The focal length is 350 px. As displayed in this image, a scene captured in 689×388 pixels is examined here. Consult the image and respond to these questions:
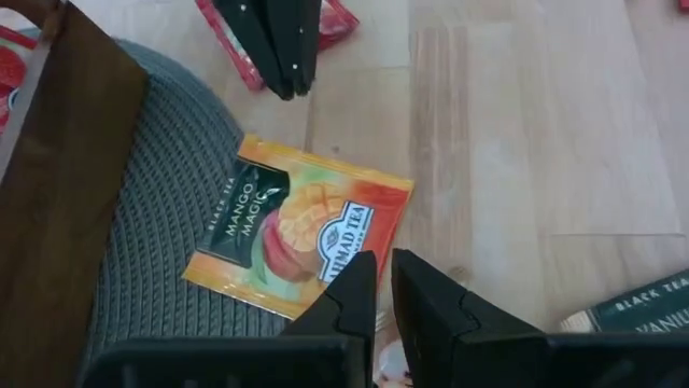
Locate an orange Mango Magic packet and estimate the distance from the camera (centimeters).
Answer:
(296, 237), 14.0 centimeters

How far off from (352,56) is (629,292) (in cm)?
14.7

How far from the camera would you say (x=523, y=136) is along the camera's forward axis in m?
0.142

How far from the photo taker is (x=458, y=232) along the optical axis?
134 millimetres

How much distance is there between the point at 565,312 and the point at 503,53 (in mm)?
111

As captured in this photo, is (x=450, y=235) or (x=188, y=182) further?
(x=188, y=182)

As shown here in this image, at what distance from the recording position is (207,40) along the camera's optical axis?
0.637ft

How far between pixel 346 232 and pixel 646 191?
11.2cm

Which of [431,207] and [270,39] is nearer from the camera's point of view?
[270,39]

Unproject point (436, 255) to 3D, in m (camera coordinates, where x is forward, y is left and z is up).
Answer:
(0.133, -0.034, -0.022)

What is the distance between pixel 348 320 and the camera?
63mm

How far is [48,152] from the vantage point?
138 millimetres

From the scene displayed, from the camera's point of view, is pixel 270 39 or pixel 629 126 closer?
pixel 270 39

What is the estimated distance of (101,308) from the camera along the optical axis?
15.1 centimetres

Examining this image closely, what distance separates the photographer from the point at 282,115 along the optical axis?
168 millimetres

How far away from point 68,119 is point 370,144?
0.129 m

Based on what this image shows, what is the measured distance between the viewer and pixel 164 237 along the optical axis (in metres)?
0.157

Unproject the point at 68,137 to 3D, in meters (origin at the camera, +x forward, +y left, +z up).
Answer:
(0.146, 0.118, 0.025)
